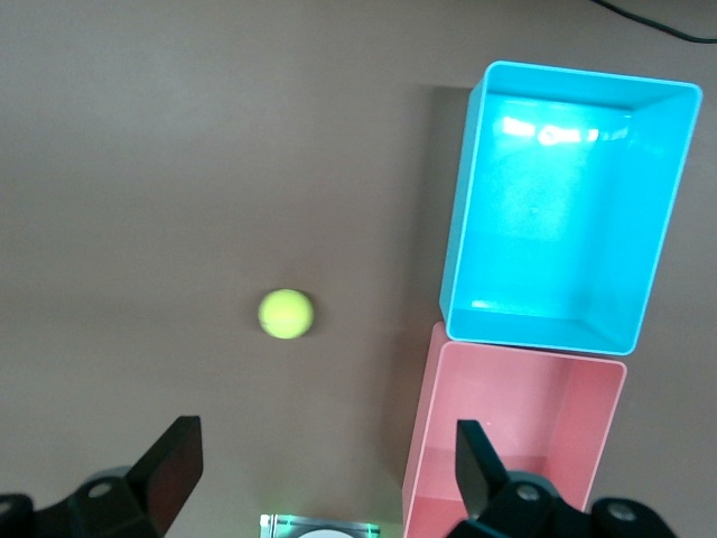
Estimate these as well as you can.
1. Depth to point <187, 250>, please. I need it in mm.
603 millimeters
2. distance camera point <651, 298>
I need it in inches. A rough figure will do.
25 inches
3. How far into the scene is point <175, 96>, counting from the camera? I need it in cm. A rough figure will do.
56 centimeters
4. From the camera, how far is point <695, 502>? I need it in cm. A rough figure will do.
71 centimeters
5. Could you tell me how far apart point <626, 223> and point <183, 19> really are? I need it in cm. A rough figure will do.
63 centimeters
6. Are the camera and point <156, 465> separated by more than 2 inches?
yep
